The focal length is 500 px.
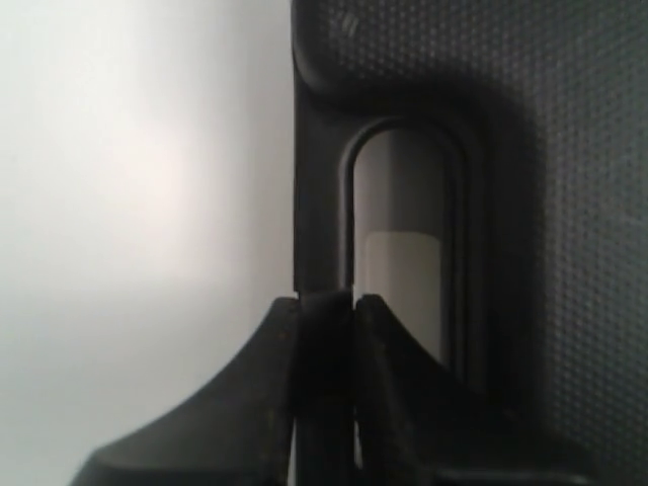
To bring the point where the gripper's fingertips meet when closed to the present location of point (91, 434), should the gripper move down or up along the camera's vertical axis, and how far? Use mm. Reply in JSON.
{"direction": "down", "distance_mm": 36}

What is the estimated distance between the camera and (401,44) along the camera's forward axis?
99mm

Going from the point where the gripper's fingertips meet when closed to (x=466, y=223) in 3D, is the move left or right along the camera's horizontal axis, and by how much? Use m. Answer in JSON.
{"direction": "right", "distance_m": 0.031}

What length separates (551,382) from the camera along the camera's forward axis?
0.322 ft

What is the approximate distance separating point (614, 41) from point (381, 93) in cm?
4.4

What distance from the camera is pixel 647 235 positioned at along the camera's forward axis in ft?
0.315

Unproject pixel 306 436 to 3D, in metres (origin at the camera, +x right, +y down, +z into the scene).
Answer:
(-0.004, 0.049, 0.113)

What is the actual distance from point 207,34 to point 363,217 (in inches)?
2.85

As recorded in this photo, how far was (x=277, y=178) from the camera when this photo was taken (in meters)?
0.151

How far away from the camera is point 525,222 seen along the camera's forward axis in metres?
0.099

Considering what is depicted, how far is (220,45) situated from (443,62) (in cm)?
7.9

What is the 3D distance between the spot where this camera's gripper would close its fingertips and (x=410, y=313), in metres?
0.039

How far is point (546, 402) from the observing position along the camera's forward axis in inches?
3.88

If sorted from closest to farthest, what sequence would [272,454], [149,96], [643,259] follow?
[272,454], [643,259], [149,96]

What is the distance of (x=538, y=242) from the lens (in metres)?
0.098

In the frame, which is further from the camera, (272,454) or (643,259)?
(643,259)

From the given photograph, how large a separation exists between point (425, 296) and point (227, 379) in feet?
0.274

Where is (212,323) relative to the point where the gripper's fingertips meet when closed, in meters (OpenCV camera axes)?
(-0.036, 0.000, 0.035)

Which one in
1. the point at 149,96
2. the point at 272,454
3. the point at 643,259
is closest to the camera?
the point at 272,454

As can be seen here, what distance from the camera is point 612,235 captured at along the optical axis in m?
0.097

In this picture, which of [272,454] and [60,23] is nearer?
[272,454]

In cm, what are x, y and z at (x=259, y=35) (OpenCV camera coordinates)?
(-1.9, -5.5, 15.0)

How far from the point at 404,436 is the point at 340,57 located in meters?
0.072

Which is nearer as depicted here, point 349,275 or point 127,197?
point 349,275

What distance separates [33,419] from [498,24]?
0.575ft

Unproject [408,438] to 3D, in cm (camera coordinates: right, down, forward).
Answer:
(1.0, 2.6, 6.0)

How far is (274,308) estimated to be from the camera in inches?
4.26
